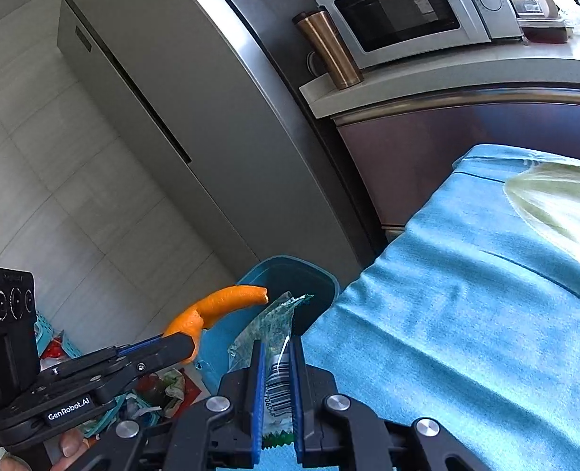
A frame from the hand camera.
Along the camera's viewing axis, the surface at (461,268) is 19 cm out.
Measured from the camera, the surface at (158,286) is 133 cm away.
Comparing the surface at (239,249) with the surface at (249,414), the object at greater depth is the surface at (239,249).
The camera depth at the surface at (64,279) is 103 cm.
Looking at the surface at (295,402) and the surface at (404,254), the camera sits closer to the surface at (295,402).
